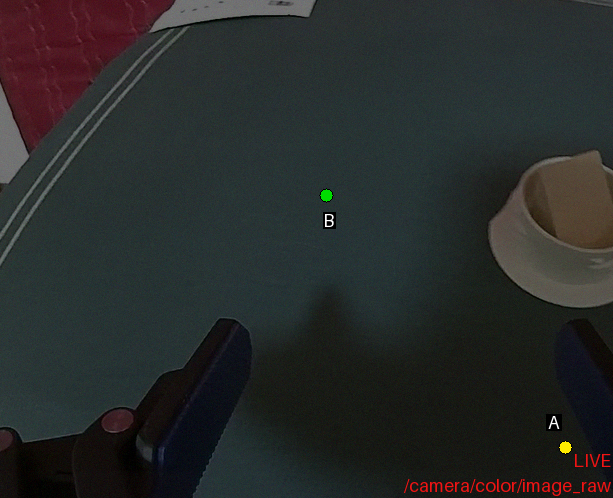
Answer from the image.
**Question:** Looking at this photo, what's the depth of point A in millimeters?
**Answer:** 120 millimeters

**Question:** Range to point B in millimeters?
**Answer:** 207 millimeters

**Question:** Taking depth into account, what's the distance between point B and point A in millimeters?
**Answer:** 141 millimeters

